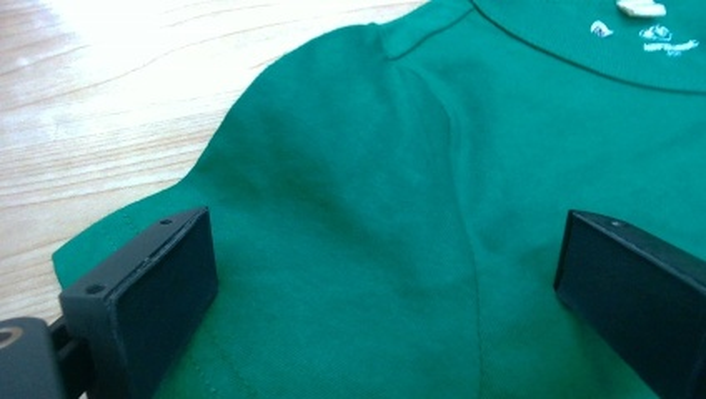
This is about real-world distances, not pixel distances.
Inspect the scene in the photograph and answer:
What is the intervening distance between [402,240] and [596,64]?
0.350 ft

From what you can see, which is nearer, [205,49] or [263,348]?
[263,348]

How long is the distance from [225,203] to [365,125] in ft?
0.14

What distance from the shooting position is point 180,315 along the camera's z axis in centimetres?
7.0

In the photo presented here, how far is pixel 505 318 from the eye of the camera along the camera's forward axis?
0.08m

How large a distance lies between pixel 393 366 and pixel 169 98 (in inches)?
4.54

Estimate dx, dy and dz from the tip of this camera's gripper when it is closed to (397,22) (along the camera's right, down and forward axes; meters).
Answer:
(0.006, -0.072, 0.020)

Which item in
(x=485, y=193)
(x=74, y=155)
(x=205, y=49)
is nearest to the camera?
(x=485, y=193)

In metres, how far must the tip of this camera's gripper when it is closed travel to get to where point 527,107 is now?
0.06

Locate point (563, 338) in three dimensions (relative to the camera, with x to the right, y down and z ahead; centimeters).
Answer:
(4.7, 3.1, 7.9)

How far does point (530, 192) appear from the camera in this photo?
97 mm

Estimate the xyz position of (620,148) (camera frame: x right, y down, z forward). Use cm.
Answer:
(8.7, -1.6, 11.5)

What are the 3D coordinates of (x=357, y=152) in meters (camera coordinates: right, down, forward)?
(0.002, -0.012, 0.094)

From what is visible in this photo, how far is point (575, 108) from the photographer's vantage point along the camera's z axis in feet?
0.40

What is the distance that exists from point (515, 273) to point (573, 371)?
0.075 feet

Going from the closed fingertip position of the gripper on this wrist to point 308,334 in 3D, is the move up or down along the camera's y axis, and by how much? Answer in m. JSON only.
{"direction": "down", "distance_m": 0.023}

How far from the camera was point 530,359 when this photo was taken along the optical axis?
78mm

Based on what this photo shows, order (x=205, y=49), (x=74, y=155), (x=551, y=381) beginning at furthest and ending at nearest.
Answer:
(x=205, y=49), (x=74, y=155), (x=551, y=381)

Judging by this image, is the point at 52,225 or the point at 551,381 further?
the point at 52,225

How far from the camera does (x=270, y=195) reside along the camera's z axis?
9.3 centimetres

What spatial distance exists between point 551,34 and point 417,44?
0.06 m

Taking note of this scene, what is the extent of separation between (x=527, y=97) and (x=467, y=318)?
0.262 ft

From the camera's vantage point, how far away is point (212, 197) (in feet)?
0.31

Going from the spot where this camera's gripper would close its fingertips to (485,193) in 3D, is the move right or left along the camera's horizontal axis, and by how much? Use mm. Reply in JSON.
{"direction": "right", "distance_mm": 25}

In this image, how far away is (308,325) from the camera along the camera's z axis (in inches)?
3.17

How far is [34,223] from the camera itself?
0.10 m
